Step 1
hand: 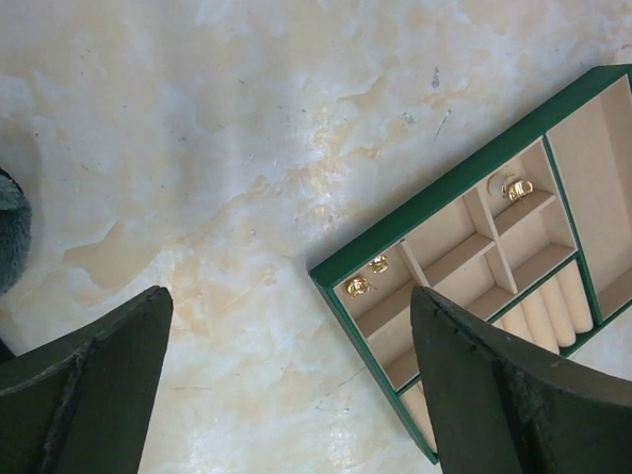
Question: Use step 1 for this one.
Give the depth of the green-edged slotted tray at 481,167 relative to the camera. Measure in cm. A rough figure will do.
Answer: 26 cm

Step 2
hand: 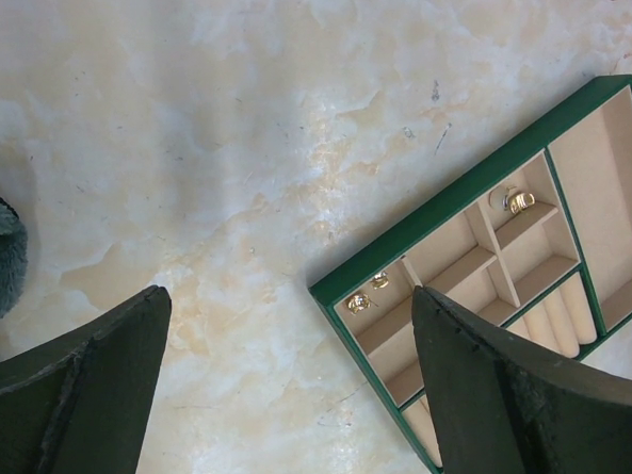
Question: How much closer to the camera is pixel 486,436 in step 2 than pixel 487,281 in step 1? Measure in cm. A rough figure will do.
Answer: 20 cm

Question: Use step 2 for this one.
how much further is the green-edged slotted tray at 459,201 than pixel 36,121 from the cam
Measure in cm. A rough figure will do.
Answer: 7 cm

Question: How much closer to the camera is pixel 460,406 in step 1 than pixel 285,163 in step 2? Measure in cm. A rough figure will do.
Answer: 12 cm

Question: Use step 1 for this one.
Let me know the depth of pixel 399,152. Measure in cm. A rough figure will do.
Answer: 25 cm

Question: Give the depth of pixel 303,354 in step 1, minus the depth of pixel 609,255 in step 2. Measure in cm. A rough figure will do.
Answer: -7 cm

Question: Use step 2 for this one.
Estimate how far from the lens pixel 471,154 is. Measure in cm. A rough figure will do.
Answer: 26 cm

